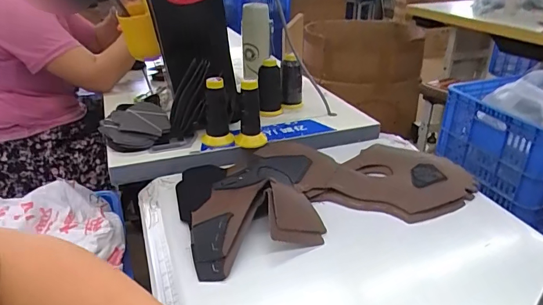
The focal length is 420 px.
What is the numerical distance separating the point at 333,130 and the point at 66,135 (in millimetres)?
659

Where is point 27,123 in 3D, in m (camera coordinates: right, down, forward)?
(-0.590, -0.069, 1.005)

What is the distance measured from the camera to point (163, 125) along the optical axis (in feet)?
2.596

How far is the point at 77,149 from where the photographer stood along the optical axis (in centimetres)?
103.0

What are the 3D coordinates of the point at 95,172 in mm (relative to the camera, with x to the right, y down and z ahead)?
(-435, 49, 1025)

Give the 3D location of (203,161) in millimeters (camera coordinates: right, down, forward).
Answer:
(-116, 15, 708)

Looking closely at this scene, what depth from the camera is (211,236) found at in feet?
1.751

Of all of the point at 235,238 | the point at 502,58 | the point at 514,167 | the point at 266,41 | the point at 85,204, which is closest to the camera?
the point at 235,238

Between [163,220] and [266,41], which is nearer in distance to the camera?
[163,220]

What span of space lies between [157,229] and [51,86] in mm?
620

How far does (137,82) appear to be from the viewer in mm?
1021

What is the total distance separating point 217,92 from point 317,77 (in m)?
1.410

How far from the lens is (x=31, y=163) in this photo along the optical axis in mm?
998

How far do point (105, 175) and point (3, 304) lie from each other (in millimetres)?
792

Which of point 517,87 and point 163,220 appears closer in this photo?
point 163,220

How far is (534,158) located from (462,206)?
2.095 feet

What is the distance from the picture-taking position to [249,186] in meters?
0.602

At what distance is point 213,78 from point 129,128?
0.578 feet

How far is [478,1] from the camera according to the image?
2022 mm

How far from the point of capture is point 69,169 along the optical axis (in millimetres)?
1019

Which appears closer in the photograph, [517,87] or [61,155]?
[61,155]

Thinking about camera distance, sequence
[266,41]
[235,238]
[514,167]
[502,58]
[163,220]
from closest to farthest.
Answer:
[235,238]
[163,220]
[266,41]
[514,167]
[502,58]

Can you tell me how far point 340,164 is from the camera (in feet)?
2.295
